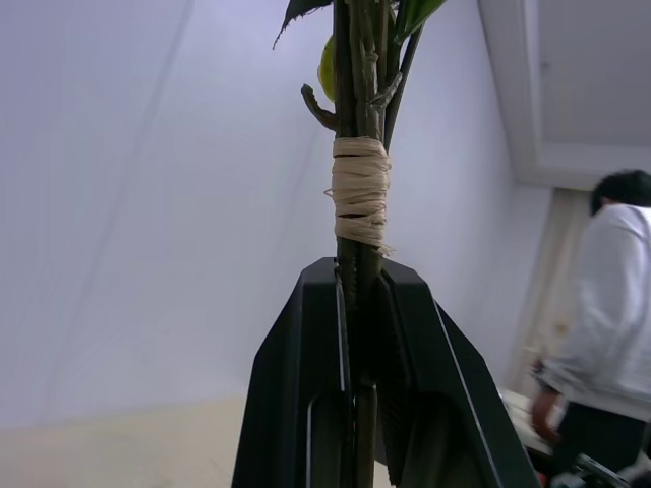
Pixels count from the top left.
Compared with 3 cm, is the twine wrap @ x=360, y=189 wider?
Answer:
No
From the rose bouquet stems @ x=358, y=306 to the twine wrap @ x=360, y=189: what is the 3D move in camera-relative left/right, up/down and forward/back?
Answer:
Right: 0.1 cm, up: 2.5 cm, forward: 0.2 cm
